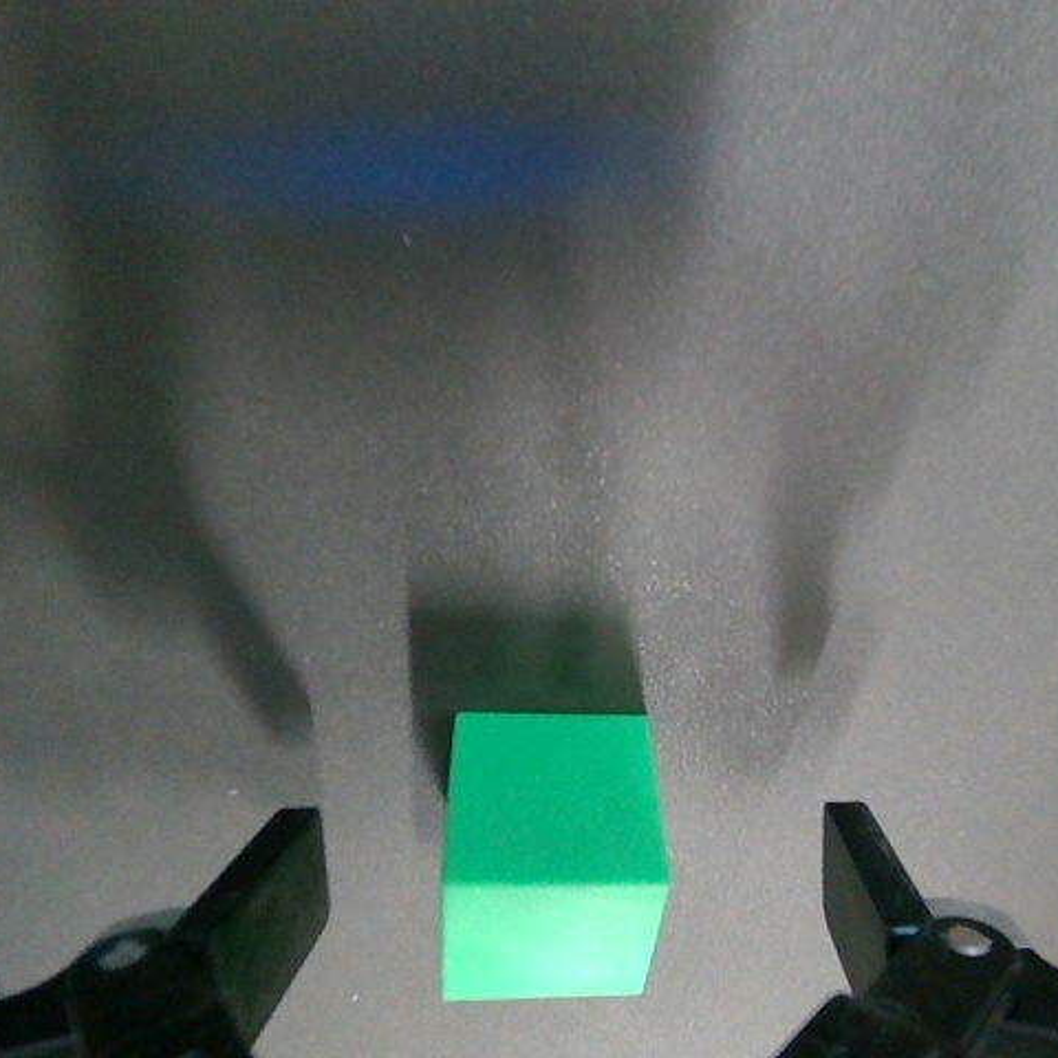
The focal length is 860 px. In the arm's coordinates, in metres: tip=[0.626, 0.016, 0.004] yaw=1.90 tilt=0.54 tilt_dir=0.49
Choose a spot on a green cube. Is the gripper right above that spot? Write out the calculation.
Green cube: at (558, 854)
Going straight down, the gripper lands at: (577, 861)
Gap right in the picture ≈ -0.003 m
Gap up in the picture ≈ 0.029 m
Picture right, in the arm's axes = (cos(yaw), sin(yaw)) = (cos(1.90), sin(1.90)) = (-0.323, 0.946)
Picture up, in the arm's axes = (-sin(yaw), cos(yaw)) = (-0.946, -0.323)
Move = gap right × picture right + gap up × picture up = -0.003 × (-0.323, 0.946) + 0.029 × (-0.946, -0.323) = (-0.026, -0.012) m
Target = tip + move = (0.626, 0.016) + (-0.026, -0.012) = (0.600, 0.004) m
Distance to move = √((-0.026)² + (-0.012)²) = 0.029 m
Lined up (within 0.02 m)? 0.029 ≥ 0.02, so no
